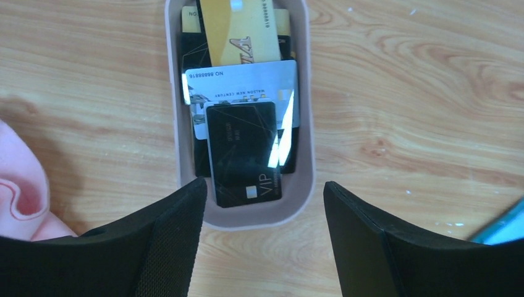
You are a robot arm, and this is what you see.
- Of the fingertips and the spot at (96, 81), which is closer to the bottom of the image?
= The fingertips.
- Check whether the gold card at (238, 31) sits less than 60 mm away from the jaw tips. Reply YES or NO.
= NO.
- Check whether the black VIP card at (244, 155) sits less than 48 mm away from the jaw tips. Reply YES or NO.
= NO.
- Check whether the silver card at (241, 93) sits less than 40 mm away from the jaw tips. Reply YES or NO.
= NO.
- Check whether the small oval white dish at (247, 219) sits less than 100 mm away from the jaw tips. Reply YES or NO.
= YES.
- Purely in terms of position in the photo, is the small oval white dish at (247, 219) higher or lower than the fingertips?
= Lower.
